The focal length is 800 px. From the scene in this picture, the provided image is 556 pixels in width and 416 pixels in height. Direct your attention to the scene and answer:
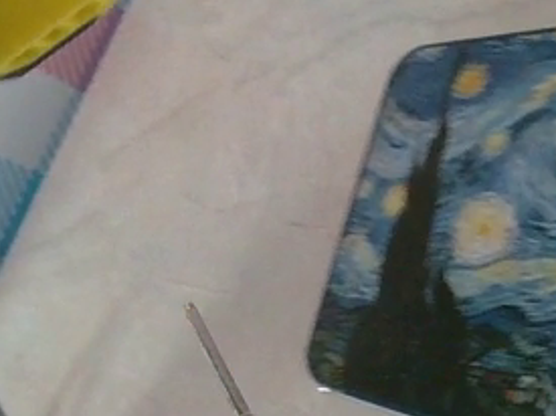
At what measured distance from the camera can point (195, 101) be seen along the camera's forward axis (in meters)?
0.55

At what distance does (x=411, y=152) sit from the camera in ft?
0.90

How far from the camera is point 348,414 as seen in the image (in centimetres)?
35.1

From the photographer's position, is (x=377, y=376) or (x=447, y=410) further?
(x=377, y=376)

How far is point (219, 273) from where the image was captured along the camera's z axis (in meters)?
0.46

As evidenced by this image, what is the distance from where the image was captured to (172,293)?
48.8cm

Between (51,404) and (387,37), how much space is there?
0.34 metres

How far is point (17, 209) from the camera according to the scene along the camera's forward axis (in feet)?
2.47

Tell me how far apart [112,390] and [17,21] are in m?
0.32

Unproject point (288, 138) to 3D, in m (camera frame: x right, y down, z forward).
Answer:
(0.006, -0.040, 0.458)

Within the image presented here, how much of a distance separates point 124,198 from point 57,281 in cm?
9.2

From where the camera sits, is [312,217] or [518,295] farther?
[312,217]

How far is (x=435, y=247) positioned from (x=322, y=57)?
235mm

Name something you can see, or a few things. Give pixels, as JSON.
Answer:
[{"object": "key", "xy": [241, 408]}]

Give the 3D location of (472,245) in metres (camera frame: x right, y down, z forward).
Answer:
(0.059, 0.011, 0.240)

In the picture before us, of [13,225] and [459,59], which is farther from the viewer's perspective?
[13,225]

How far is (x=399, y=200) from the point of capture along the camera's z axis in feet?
0.89

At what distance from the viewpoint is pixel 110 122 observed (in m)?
0.64
